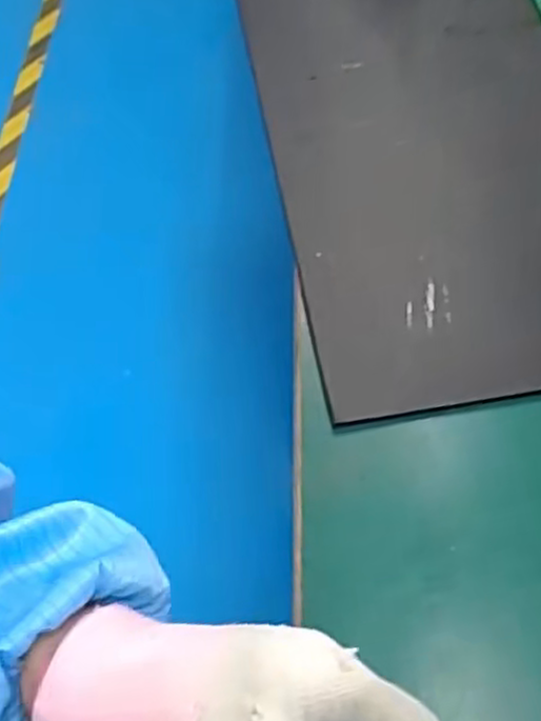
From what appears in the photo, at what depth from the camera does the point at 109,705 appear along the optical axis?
9.14 inches

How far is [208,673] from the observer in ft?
0.787

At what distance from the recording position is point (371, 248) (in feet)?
1.418

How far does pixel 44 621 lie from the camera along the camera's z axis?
0.805ft

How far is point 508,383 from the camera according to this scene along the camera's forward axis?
1.277 feet

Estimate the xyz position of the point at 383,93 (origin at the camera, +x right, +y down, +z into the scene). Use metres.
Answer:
(0.073, -0.171, 0.515)

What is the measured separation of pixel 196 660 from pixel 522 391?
0.222 m

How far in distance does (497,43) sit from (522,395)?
0.278 m

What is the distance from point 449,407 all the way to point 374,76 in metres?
0.257

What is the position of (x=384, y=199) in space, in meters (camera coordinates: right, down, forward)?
(0.065, -0.091, 0.450)

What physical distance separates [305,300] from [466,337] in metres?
0.087

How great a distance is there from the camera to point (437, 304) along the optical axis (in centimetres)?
41.6

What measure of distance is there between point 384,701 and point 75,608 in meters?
0.103

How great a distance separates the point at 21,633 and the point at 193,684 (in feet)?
0.182

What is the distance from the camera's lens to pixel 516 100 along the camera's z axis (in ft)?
1.659

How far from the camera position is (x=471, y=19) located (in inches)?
21.72

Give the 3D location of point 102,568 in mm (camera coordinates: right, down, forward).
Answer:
(-56, 70, 260)

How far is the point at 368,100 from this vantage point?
517mm
